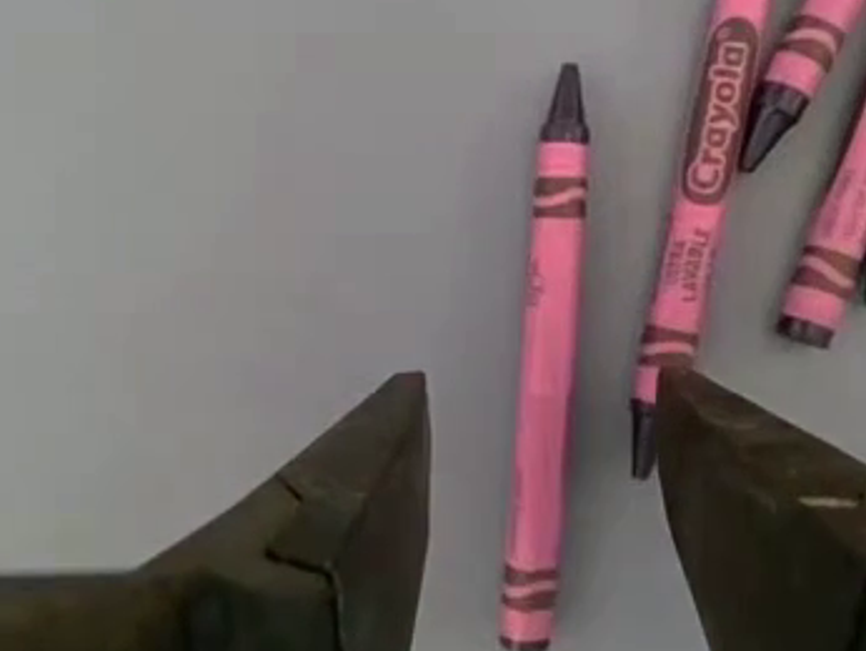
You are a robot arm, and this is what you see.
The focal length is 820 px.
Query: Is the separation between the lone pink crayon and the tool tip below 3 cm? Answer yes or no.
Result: yes
